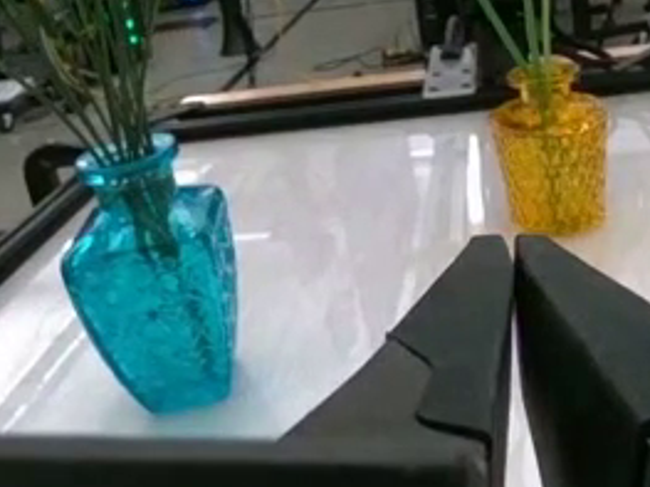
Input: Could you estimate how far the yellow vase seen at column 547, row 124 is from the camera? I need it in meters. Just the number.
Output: 0.498
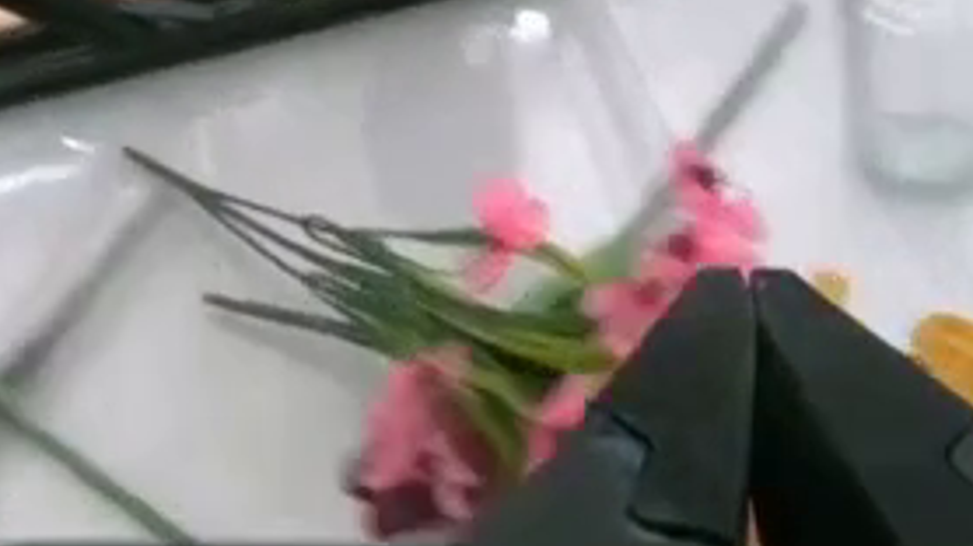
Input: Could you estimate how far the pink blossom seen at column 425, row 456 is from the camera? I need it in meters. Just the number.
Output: 0.320
